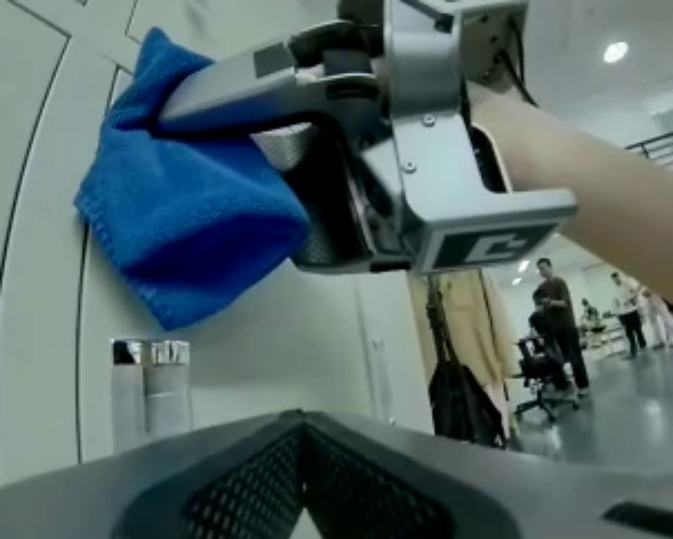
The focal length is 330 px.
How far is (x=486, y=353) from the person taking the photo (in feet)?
4.782

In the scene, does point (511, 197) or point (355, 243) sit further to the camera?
point (355, 243)

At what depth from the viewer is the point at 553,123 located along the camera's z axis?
14.4 centimetres

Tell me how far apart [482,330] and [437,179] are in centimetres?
154.3

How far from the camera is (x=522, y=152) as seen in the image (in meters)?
0.140

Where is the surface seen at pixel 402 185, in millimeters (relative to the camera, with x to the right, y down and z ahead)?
(24, -30, 117)

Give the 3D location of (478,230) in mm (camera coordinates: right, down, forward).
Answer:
(50, -13, 114)

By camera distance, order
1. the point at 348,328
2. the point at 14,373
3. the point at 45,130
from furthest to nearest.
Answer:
1. the point at 348,328
2. the point at 45,130
3. the point at 14,373

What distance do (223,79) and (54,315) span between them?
0.393ft

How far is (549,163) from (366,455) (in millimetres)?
143

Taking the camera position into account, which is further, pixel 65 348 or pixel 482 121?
pixel 482 121

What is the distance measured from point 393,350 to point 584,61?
260.32 inches

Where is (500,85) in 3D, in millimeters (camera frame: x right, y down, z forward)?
(102, -110, 180)

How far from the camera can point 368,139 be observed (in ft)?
0.518

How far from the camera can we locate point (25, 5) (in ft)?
0.302

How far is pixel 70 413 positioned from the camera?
3.75 inches

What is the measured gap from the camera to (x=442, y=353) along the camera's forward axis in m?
1.303

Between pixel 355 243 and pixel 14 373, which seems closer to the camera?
pixel 14 373

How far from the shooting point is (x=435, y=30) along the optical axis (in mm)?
112

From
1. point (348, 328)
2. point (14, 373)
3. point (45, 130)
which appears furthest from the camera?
point (348, 328)

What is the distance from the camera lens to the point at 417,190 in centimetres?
11.3

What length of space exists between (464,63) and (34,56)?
213mm

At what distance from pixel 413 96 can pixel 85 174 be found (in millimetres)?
141
